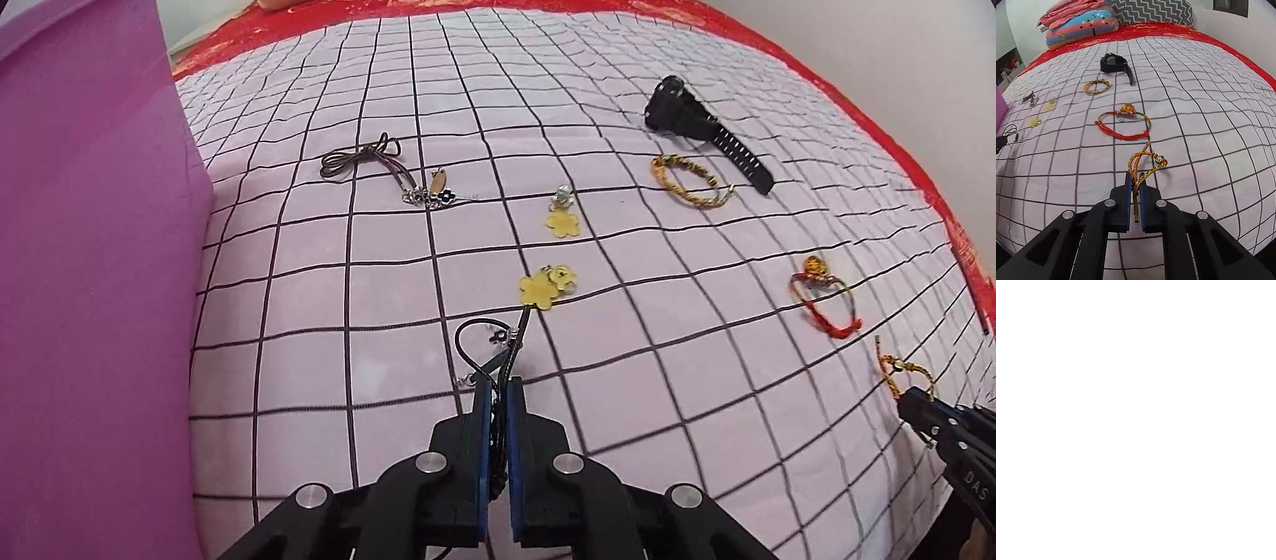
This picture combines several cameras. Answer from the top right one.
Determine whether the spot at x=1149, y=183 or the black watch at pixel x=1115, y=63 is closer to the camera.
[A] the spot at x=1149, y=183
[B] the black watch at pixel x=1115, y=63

A

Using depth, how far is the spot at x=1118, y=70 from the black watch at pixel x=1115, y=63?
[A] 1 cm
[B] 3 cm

B

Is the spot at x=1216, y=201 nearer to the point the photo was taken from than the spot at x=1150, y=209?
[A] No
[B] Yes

A

